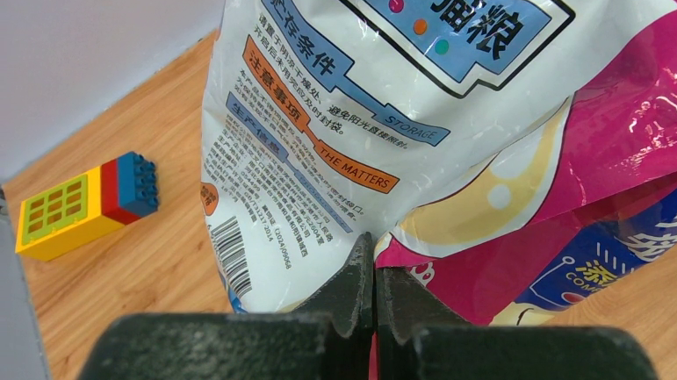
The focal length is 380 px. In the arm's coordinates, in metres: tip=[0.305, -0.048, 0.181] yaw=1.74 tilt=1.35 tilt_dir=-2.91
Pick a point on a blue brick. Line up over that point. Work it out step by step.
Blue brick: at (138, 200)
Going straight down, the gripper lands at: (375, 243)
Offset right in the picture ≈ -0.286 m
Offset up in the picture ≈ 0.114 m
Picture right, in the arm's axes = (cos(yaw), sin(yaw)) = (cos(1.74), sin(1.74)) = (-0.168, 0.986)
Picture up, in the arm's axes = (-sin(yaw), cos(yaw)) = (-0.986, -0.168)
Move = offset right * picture right + offset up * picture up = -0.286 * (-0.168, 0.986) + 0.114 * (-0.986, -0.168) = (-0.064, -0.301) m
Target = tip + move = (0.305, -0.048) + (-0.064, -0.301) = (0.241, -0.349) m
Distance to move = sqrt((-0.064)^2 + (-0.301)^2) = 0.308 m
Lined up before the move (within 0.02 m)? 0.308 >= 0.02, so no
